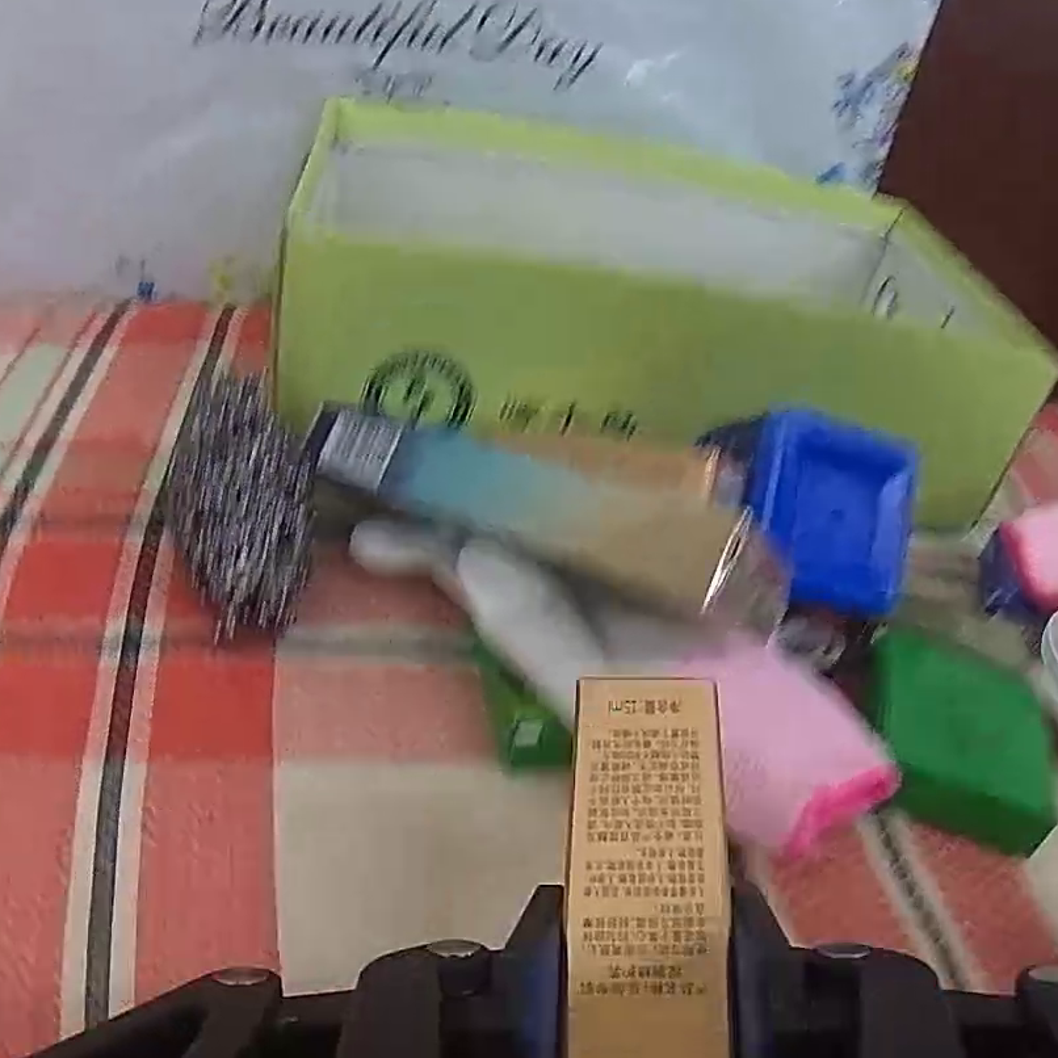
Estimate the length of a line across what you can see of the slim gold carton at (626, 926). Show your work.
True span ≈ 2.2 cm
Edges: (563, 926), (730, 926)
Span in the image = 730 - 563 = 167 px
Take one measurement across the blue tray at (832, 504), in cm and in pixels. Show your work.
True span ≈ 6.7 cm
Edges: (790, 409), (893, 605)
Span in the image = √((893 - 790)² + (605 - 409)²) = 221 px
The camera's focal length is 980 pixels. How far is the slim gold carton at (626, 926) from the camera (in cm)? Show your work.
Depth = focal length · true span / span in the image = 980 · 2.2 / 167 = 12.9 cm
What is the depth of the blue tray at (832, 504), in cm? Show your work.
Depth = focal length · true span / span in the image = 980 · 6.7 / 221 = 29.7 cm
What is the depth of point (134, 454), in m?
0.292
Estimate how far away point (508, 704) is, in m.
0.244
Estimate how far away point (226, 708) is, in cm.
23.6
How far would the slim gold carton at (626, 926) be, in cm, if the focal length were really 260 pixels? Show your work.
Depth = focal length · true span / span in the image = 260 · 2.2 / 167 = 3.4 cm
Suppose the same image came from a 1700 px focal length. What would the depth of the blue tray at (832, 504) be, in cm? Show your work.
Depth = focal length · true span / span in the image = 1700 · 6.7 / 221 = 51.5 cm
